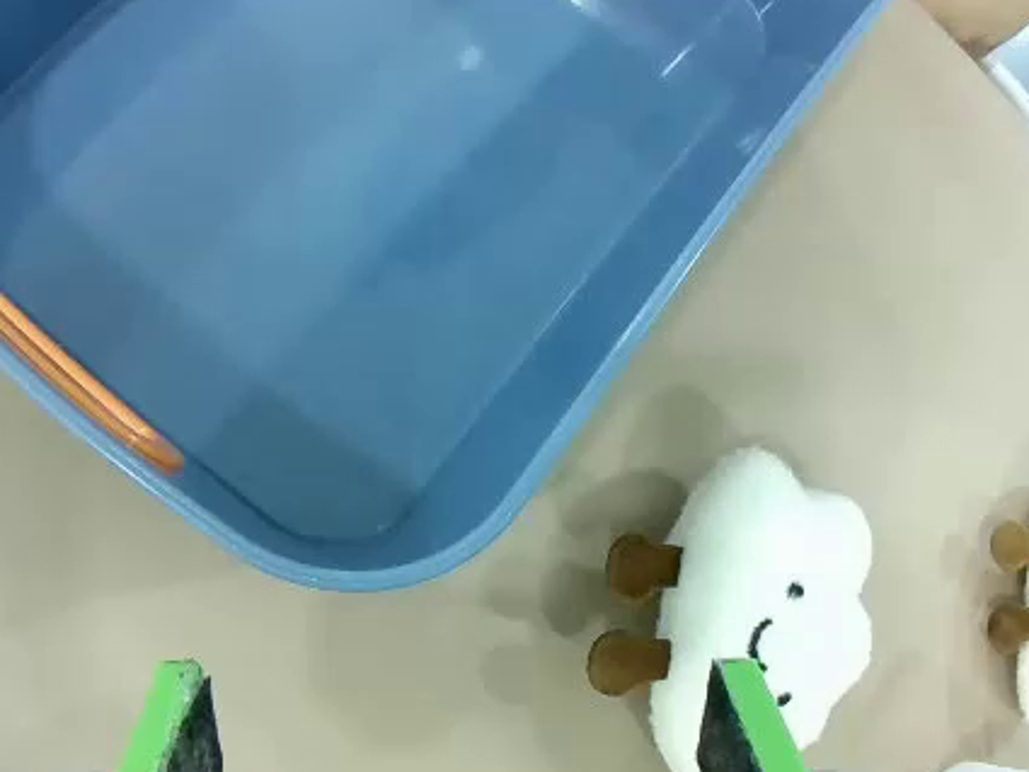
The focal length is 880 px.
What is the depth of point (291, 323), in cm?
24.4
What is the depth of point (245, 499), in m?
0.231
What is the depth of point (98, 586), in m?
0.224
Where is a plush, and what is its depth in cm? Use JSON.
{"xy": [761, 565], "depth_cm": 23.4}
